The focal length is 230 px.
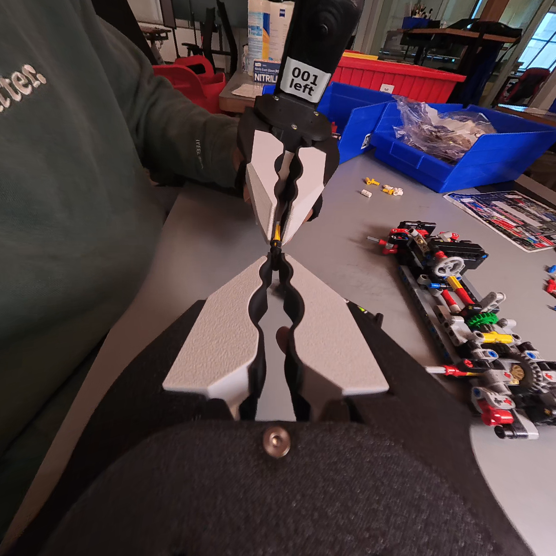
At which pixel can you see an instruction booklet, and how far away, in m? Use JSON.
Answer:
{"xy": [505, 216], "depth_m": 0.399}

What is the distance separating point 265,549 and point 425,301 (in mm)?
245

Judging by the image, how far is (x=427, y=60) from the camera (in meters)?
3.591

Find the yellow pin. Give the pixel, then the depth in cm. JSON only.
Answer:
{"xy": [276, 231], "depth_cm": 16.1}

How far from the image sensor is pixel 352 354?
73 mm

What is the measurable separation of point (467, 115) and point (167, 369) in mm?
749

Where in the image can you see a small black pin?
(275, 255)

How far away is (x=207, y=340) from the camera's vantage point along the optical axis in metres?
0.077

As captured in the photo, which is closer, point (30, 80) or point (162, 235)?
point (30, 80)

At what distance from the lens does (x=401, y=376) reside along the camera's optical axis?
0.219 ft

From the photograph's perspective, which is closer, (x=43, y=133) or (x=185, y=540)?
(x=185, y=540)

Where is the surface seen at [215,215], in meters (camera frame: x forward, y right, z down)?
(0.319, -0.086, -0.085)

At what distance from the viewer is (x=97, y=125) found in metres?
0.211

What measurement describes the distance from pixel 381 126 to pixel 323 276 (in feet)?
1.480

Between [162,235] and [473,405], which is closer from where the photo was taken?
[473,405]

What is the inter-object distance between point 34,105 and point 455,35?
3.602 metres

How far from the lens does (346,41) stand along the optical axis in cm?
17.3

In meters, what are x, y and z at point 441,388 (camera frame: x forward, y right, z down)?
(0.064, 0.045, 0.030)

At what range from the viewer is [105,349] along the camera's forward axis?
17.9 centimetres

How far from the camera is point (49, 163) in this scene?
0.529ft
